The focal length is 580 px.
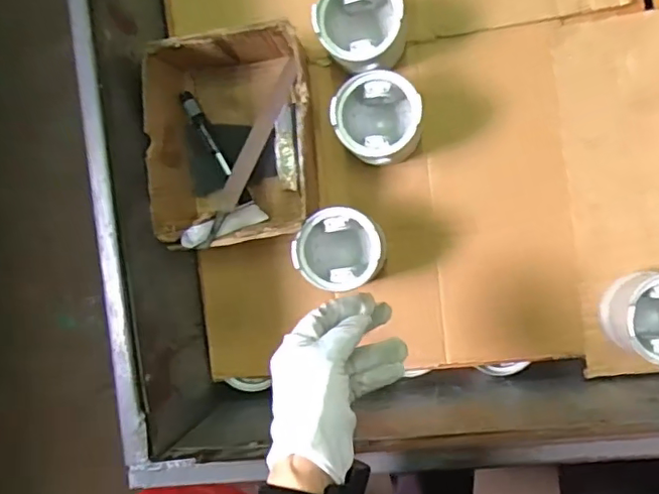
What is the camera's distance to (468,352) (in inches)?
25.26

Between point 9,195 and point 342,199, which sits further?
point 9,195

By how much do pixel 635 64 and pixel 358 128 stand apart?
0.29m

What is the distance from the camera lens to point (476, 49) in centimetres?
63.7

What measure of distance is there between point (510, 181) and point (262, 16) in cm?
34.1

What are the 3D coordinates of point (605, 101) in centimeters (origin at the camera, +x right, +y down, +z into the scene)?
(28.7, -15.2, 60.5)

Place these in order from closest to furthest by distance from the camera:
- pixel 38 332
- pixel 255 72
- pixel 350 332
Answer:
1. pixel 350 332
2. pixel 255 72
3. pixel 38 332

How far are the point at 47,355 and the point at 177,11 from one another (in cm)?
127.6

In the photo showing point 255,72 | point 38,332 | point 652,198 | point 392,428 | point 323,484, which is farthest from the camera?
point 38,332

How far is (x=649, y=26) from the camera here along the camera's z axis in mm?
599

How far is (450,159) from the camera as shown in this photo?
0.64 metres

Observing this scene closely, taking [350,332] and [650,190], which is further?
[650,190]

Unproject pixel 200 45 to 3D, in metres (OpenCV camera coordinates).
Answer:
(-0.133, -0.206, 0.596)

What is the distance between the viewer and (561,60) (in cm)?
61.2

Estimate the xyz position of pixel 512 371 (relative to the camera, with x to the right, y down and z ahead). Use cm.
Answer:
(20.9, 14.2, 66.3)

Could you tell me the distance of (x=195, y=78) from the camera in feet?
2.27

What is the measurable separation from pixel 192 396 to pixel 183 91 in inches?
13.76

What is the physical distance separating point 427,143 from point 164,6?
35.4cm

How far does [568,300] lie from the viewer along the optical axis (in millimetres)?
620

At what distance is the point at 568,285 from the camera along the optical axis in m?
0.62

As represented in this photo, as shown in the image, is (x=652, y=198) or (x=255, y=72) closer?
(x=652, y=198)

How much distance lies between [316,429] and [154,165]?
35.6cm

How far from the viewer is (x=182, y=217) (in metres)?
0.65
